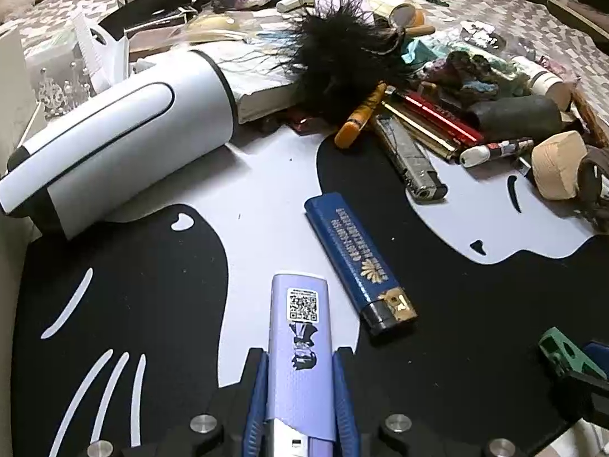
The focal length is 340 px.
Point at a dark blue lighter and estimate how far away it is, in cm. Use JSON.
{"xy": [357, 263], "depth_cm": 15.2}
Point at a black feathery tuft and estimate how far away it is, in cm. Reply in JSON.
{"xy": [340, 57], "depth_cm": 20.6}
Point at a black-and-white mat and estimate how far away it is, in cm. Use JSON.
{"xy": [134, 291], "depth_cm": 15.2}
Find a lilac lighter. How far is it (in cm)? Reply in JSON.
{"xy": [301, 352], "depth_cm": 11.8}
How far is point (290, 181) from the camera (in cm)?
19.7
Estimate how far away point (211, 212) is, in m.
0.181
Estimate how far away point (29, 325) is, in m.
0.138
